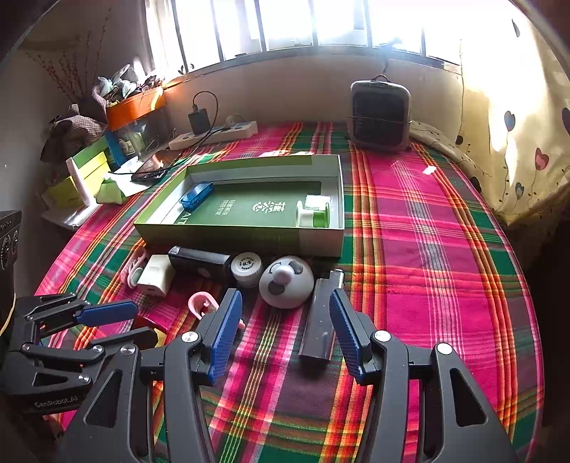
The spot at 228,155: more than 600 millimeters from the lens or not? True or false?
false
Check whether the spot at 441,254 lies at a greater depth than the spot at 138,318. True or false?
true
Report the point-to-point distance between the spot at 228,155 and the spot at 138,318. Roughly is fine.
354 millimeters
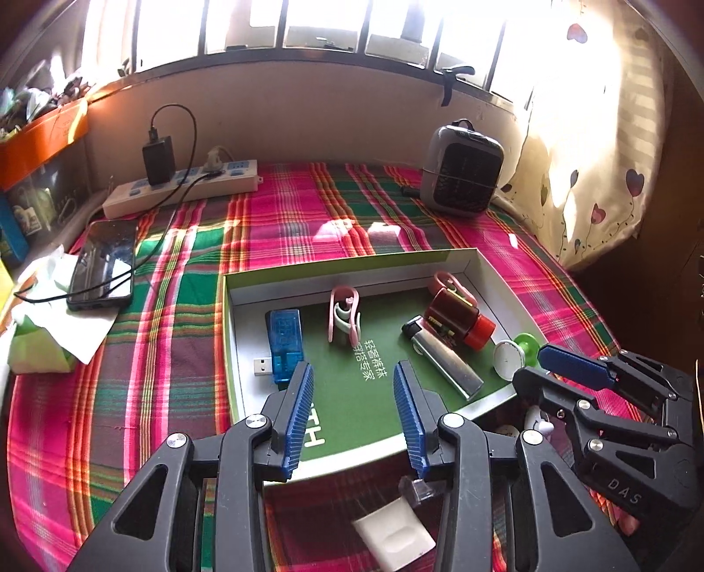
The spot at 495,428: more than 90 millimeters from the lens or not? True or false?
true
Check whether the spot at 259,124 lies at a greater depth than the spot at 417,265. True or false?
true
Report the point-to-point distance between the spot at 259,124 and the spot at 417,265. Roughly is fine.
372 millimeters
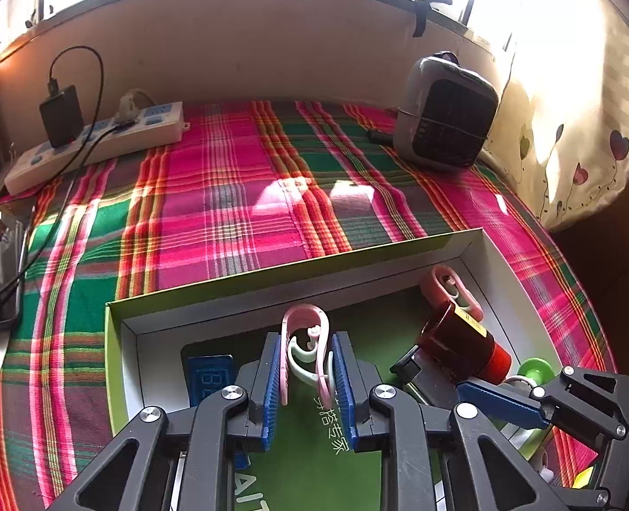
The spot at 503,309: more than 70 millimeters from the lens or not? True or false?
true
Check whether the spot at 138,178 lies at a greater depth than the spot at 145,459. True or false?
true
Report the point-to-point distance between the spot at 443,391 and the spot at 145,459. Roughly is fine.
132 millimeters
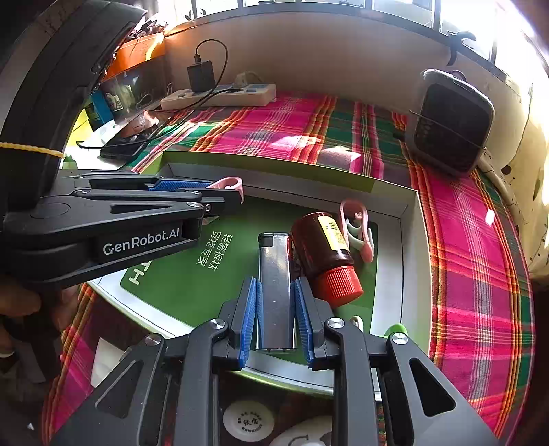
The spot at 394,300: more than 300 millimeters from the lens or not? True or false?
false
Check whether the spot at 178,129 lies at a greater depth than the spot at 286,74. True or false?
false
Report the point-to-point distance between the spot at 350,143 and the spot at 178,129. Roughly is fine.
266 millimeters
